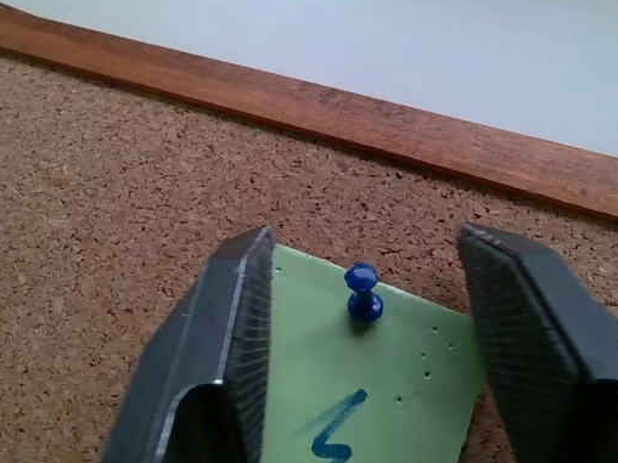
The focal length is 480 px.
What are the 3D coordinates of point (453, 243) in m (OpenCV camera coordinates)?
(0.033, 0.003, 0.111)

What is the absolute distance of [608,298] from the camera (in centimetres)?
10.2

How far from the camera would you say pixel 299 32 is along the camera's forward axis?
14.8 cm

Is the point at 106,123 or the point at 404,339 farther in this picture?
the point at 106,123

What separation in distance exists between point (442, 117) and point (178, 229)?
75mm

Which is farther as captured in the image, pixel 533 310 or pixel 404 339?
pixel 404 339

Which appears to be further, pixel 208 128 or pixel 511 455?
pixel 208 128

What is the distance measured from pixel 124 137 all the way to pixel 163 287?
0.050 meters

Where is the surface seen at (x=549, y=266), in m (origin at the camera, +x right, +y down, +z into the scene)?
(0.039, 0.006, 0.077)

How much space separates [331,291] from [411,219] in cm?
2.7

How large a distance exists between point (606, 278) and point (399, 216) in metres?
0.046

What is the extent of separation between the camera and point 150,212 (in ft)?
0.393

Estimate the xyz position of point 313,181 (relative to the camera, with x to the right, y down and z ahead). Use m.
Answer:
(0.001, -0.013, 0.122)

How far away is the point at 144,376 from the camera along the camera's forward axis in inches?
2.52

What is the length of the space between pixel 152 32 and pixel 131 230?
0.247ft

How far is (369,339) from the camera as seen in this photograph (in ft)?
0.327

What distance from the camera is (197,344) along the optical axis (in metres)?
0.066

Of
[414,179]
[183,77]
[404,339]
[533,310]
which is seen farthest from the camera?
[183,77]

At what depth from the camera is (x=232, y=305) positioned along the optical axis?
0.240ft

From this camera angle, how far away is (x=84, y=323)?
106 mm

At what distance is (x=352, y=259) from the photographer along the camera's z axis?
110 mm

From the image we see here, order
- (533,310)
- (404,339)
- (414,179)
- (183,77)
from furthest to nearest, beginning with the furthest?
(183,77) → (414,179) → (404,339) → (533,310)

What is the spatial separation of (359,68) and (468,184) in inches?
1.92
